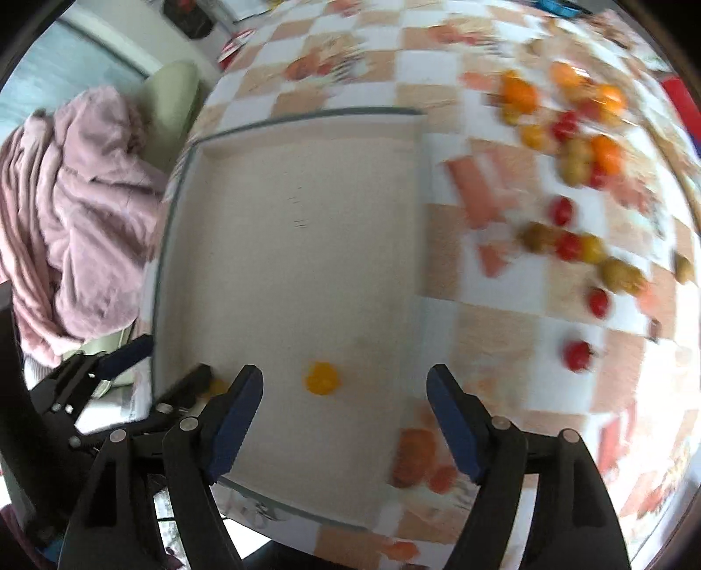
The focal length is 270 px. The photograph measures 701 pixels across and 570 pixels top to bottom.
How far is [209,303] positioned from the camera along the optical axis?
214 mm

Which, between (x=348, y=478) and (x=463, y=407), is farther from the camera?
(x=348, y=478)

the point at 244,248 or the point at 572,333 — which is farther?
the point at 244,248

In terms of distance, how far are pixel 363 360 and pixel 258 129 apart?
203 millimetres

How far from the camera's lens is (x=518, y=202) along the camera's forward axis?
0.158 meters

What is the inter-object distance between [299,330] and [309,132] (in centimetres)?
15.9

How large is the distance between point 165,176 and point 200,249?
443mm

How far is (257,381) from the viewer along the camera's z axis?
0.341 ft

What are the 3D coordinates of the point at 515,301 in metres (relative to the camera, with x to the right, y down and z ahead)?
(0.116, 0.001, 0.156)

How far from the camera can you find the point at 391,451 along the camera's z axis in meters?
0.167

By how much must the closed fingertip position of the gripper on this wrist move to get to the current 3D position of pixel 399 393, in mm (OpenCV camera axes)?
(36, 26, 40)

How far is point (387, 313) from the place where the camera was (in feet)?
0.575

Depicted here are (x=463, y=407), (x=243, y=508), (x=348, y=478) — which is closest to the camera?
(x=463, y=407)

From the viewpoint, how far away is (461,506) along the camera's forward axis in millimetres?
149

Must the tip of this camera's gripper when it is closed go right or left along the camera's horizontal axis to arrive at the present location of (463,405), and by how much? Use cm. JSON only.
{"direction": "right", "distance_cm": 3.9}

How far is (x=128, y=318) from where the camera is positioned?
0.459 meters

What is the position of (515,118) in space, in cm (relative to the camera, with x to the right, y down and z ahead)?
(13.8, -14.7, 14.8)

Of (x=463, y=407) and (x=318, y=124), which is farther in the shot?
(x=318, y=124)

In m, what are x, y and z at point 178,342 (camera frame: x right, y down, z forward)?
(-0.157, 0.041, 0.219)

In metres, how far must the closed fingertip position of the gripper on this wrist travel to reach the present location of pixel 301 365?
0.067

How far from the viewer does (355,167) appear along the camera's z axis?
7.44 inches

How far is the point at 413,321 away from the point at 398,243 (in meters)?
0.054

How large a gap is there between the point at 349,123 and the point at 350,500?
29.3cm

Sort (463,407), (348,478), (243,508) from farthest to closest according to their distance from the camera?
(243,508)
(348,478)
(463,407)

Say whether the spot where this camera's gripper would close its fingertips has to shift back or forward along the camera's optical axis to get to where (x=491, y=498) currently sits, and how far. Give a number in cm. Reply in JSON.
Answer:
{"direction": "back", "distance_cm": 8.6}

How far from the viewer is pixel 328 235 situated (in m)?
0.189

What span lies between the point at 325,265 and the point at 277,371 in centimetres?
8.6
